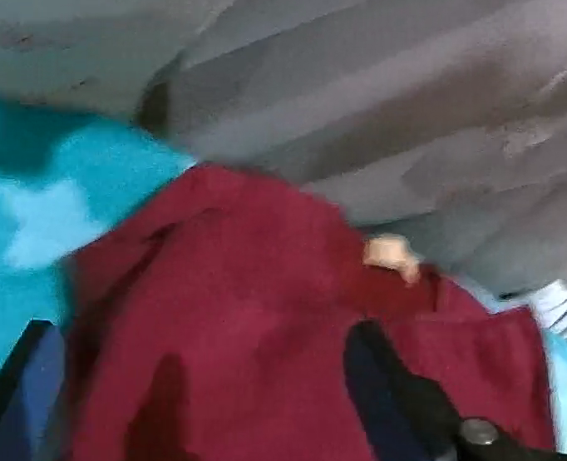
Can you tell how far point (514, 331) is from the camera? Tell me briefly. Estimated at 33.0 cm.
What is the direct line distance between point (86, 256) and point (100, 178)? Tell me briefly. Just about 5.0 cm.
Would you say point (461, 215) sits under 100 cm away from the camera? Yes.
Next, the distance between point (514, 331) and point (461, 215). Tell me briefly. About 10.1 cm.
